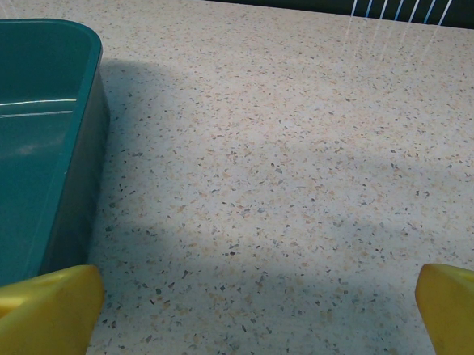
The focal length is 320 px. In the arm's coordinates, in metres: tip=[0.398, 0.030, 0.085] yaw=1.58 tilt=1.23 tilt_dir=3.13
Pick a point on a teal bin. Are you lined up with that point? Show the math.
Teal bin: pixel (52, 118)
Going straight down, the gripper lands at: (249, 349)
Error right in the picture ~ -0.156 m
Error up in the picture ~ 0.155 m
Picture right, in the arm's axes = (cos(yaw), sin(yaw)) = (cos(1.58), sin(1.58)) = (-0.009, 1.000)
Picture up, in the arm's axes = (-sin(yaw), cos(yaw)) = (-1.000, -0.009)
Move = error right * picture right + error up * picture up = -0.156 * (-0.009, 1.000) + 0.155 * (-1.000, -0.009) = (-0.154, -0.157) m
New position = tip + move = (0.398, 0.030) + (-0.154, -0.157) = (0.244, -0.127) m
Distance to move = sqrt((-0.154)**2 + (-0.157)**2) = 0.220 m
Lined up (within 0.02 m)? 0.220 >= 0.02, so no
